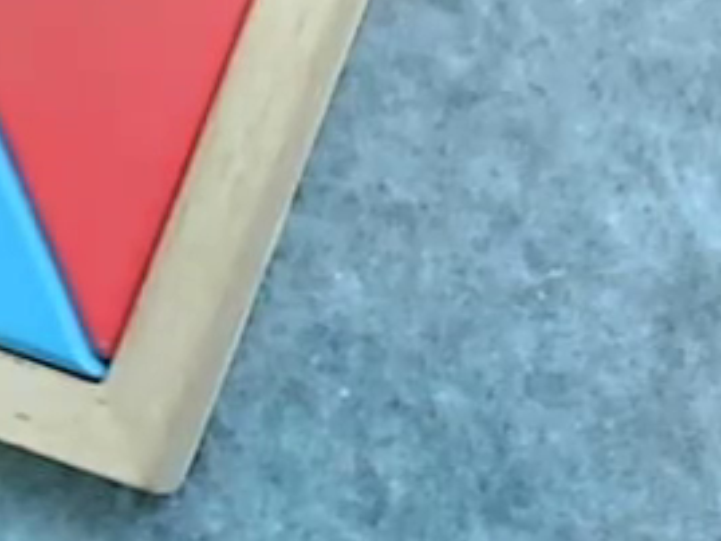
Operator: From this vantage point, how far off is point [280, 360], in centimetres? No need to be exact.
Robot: Approximately 15 cm.
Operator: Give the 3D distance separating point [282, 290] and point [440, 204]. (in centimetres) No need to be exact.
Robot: Approximately 2 cm.
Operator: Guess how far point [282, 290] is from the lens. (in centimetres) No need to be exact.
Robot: Approximately 15 cm.
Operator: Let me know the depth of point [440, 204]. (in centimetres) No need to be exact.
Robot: Approximately 14 cm.
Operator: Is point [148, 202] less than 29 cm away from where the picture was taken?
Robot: Yes.
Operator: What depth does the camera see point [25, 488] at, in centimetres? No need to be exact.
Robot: Approximately 15 cm.
